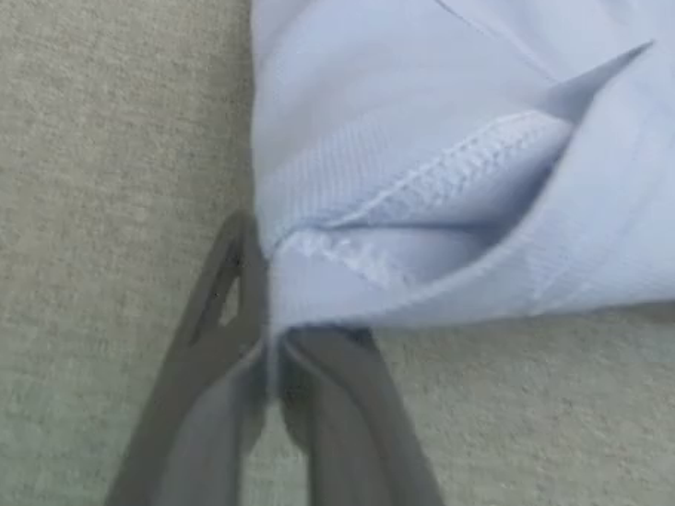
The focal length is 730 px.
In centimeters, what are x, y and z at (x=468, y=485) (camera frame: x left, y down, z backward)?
(-2.7, 4.8, -16.0)

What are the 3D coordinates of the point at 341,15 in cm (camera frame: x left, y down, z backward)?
(-0.1, -6.1, -18.1)

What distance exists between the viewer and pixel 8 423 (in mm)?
131

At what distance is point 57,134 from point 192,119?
35mm

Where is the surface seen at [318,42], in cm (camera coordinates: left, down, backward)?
(0.5, -5.1, -17.1)

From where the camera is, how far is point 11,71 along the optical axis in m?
0.17

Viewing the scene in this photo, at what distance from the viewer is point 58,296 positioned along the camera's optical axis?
0.14 m

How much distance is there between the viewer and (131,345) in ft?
0.48

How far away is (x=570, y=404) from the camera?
0.591 ft

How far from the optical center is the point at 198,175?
0.568 ft

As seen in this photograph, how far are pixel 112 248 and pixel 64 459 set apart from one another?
0.05 m

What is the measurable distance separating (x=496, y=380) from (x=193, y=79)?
10.7 centimetres

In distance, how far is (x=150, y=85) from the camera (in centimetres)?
18.2

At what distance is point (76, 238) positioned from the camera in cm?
15.3

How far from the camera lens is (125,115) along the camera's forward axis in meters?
0.17
